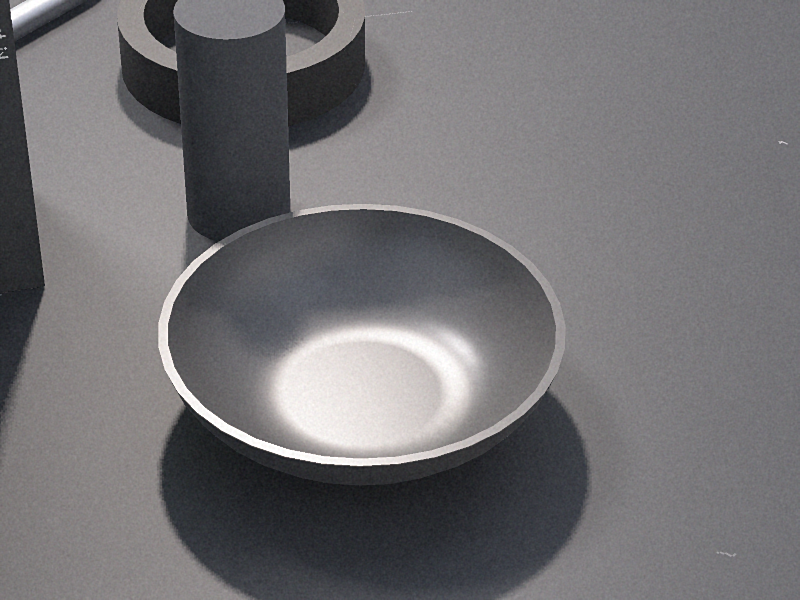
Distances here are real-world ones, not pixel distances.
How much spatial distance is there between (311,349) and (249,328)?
21mm

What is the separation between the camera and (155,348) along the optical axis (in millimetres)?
682

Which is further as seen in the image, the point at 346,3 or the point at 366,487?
the point at 346,3

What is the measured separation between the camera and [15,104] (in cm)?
65.8

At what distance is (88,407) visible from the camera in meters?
0.659

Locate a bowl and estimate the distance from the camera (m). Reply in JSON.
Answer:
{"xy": [361, 342], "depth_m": 0.679}

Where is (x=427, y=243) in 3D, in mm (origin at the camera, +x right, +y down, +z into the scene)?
(9, -19, 689)

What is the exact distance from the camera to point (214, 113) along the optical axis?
0.693m

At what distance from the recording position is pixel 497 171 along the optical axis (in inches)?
30.01

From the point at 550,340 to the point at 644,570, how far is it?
8.1cm

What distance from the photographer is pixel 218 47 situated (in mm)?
676

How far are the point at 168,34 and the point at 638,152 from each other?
20.0 centimetres

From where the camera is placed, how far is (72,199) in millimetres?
746

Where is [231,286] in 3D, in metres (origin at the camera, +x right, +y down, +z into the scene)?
(-0.055, -0.004, 0.676)

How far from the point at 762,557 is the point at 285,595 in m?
0.142

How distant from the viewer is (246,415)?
0.648 metres

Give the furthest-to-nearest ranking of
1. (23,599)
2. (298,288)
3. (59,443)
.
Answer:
(298,288)
(59,443)
(23,599)

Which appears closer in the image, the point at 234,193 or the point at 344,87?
the point at 234,193
